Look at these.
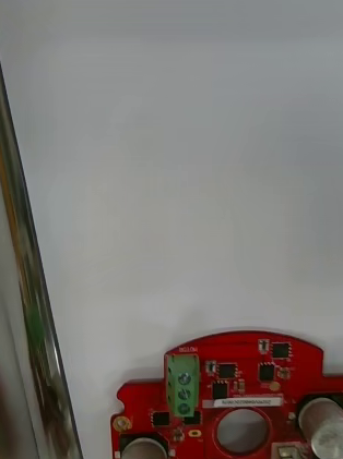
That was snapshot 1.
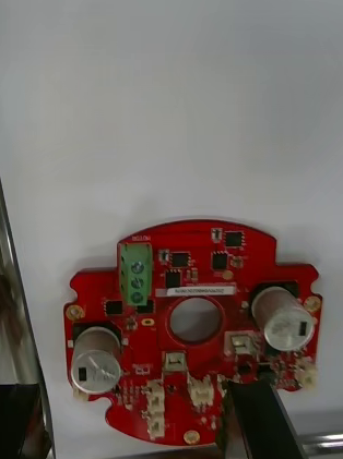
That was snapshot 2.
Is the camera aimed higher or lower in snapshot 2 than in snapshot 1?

lower

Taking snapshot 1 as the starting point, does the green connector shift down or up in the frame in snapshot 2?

up

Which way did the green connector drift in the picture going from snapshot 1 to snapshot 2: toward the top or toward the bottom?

toward the top

